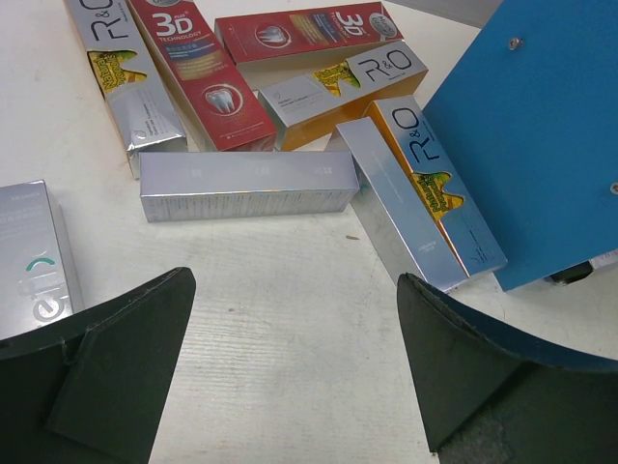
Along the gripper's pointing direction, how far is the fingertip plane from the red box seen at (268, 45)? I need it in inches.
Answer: Around 11.1 inches forward.
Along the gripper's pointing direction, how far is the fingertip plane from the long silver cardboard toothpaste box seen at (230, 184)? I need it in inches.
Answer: Around 5.0 inches forward.
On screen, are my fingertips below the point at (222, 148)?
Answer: Yes.
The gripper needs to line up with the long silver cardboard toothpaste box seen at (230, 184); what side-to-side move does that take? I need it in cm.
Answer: Maybe 5.4 centimeters to the left.
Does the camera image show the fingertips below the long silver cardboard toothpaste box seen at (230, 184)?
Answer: Yes.
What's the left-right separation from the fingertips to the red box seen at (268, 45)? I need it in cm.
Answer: Roughly 3.5 centimeters to the left.
